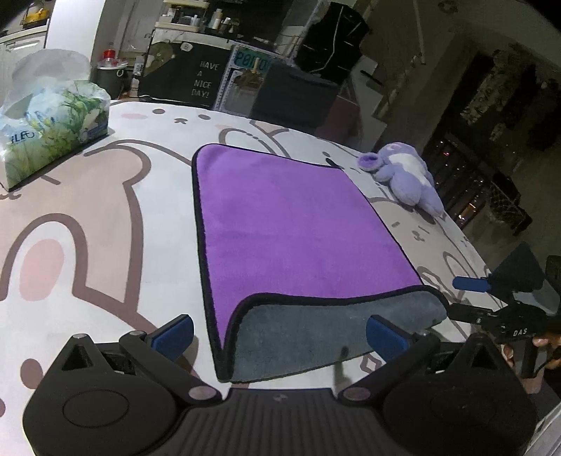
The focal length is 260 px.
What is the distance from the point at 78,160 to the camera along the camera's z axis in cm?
23.5

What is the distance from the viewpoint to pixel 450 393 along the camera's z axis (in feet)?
0.165

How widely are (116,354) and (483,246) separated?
2645mm

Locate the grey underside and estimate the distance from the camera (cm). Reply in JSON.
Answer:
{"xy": [316, 337], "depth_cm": 18.9}

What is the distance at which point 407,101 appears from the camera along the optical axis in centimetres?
235.2

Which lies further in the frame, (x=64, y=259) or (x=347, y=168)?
(x=347, y=168)

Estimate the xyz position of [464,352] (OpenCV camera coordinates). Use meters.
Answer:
(0.065, 0.034, 0.070)

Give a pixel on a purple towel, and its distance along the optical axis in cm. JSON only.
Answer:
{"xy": [291, 225], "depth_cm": 29.5}

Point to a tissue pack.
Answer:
(46,119)

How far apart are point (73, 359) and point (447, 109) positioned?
3.409 meters

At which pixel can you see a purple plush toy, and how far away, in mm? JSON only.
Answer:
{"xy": [407, 175], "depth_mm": 493}

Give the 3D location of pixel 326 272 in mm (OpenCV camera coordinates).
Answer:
(48, 16, 267)

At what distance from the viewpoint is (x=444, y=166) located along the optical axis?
243.2cm

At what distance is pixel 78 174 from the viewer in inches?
8.72

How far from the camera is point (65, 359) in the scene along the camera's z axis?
0.217 feet

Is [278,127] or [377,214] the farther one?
[278,127]

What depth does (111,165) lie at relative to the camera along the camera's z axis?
252 mm

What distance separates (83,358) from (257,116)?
3.937ft

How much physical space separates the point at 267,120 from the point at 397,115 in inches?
87.43

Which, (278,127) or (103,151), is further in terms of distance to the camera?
(278,127)

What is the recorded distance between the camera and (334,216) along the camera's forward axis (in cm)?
34.7
